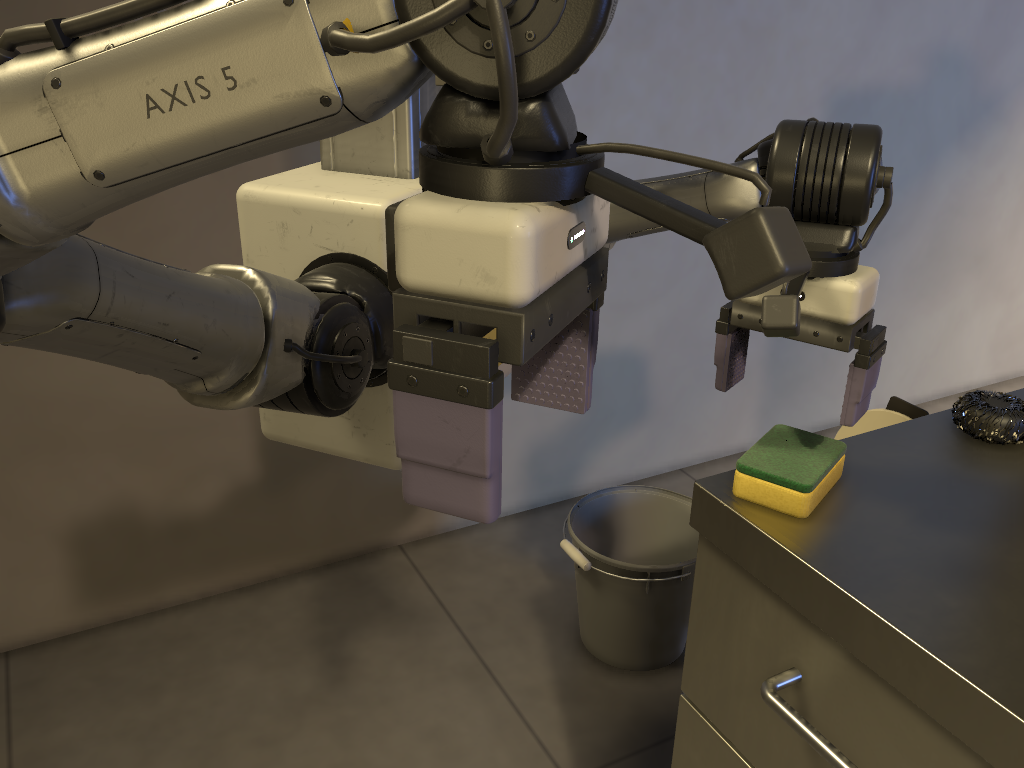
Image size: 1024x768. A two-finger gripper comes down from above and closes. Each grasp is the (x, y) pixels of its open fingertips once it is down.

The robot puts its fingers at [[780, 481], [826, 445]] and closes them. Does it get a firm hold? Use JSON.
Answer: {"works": false, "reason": "finger_hits_object"}

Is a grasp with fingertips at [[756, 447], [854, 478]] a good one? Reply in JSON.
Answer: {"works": true}

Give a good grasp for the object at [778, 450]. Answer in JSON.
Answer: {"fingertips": [[733, 467], [835, 503]]}

